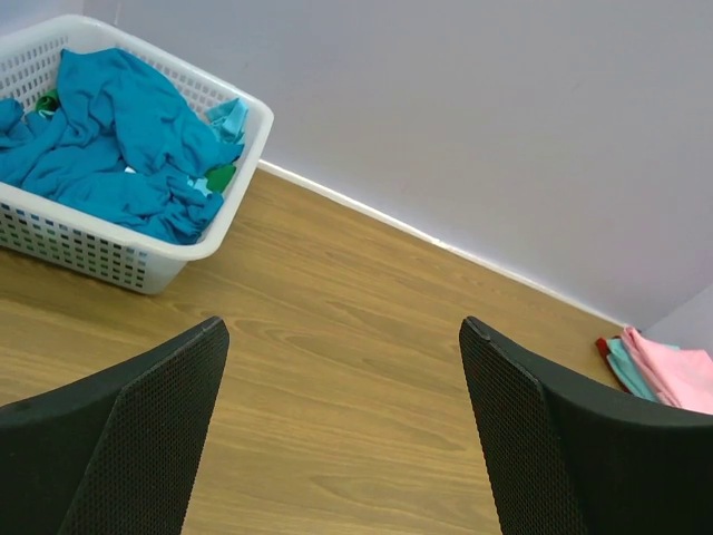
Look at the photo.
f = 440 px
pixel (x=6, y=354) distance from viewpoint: 13.1 inches
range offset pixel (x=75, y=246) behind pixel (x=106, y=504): 11.3 inches
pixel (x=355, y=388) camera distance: 18.7 inches
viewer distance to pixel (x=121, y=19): 22.5 inches
